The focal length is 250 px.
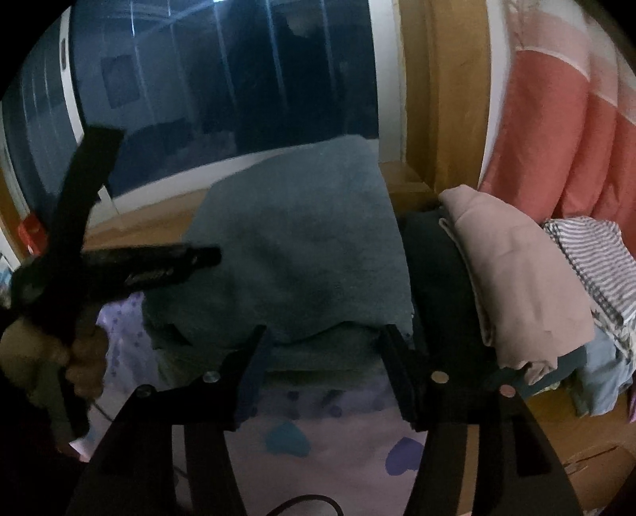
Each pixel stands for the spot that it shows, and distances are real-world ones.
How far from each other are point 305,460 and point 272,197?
0.256m

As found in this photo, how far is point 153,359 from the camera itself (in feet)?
0.847

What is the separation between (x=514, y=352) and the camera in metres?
0.119

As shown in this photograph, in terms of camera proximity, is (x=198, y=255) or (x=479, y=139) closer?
(x=198, y=255)

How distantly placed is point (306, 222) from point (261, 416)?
0.649 feet

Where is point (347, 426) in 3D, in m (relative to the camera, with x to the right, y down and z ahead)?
(0.027, 0.156, 0.197)

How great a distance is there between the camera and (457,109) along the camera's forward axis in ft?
0.862

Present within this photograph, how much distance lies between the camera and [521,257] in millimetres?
154

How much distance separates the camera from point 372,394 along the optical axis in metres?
0.218

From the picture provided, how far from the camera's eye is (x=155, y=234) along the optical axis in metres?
0.385

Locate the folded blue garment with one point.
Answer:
(301, 254)

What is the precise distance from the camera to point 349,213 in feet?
0.606

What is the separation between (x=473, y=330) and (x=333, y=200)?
0.160 m

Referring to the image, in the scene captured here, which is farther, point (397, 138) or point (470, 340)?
point (397, 138)

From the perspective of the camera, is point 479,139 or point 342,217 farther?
point 479,139

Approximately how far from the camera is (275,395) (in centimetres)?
22.8

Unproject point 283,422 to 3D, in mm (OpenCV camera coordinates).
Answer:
(-36, 158, 207)

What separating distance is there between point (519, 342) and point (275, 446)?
0.753ft
